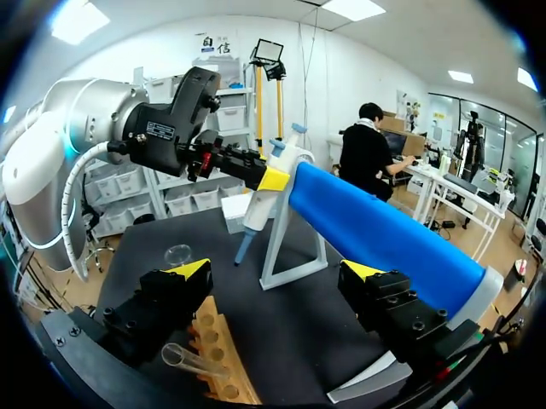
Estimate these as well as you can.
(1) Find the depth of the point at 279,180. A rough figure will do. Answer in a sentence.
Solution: The distance from the camera to the point at 279,180 is 20 cm.
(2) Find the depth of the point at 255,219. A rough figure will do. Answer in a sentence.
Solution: The distance from the camera to the point at 255,219 is 24 cm.
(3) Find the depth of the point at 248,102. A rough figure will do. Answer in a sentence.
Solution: The distance from the camera to the point at 248,102 is 185 cm.
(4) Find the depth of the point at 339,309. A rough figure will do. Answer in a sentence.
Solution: The distance from the camera to the point at 339,309 is 30 cm.
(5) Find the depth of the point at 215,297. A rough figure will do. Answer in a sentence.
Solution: The distance from the camera to the point at 215,297 is 33 cm.
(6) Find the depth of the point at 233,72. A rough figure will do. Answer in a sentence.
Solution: The distance from the camera to the point at 233,72 is 177 cm.
